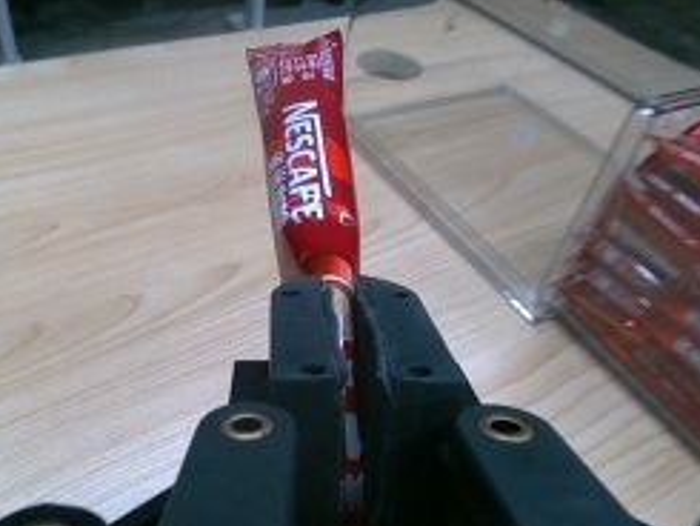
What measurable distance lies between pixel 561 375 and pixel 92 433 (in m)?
0.19

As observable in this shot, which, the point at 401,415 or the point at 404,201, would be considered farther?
the point at 404,201

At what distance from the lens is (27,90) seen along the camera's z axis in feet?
1.22

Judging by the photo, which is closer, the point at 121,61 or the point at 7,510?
the point at 7,510

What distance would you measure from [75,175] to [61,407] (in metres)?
0.15

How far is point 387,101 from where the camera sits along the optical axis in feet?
1.13

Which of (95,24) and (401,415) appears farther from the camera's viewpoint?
(95,24)

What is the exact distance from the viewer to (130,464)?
0.21m

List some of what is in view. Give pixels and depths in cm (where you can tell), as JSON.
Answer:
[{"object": "clear plastic box", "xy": [587, 124]}, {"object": "red Nescafe stick sachet", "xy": [304, 167], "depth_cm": 12.7}]

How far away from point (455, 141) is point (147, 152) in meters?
0.17

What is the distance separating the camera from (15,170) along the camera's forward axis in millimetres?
313

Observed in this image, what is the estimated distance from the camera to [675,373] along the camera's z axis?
0.833ft

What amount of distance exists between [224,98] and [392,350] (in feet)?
1.15

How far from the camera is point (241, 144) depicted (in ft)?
1.20

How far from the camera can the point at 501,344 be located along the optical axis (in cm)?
28.2

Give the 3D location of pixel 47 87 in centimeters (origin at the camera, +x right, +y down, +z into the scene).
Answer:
(-19.2, -11.2, 37.9)

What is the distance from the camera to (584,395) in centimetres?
26.8

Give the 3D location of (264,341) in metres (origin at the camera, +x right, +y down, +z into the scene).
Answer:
(-0.036, 0.033, 0.258)
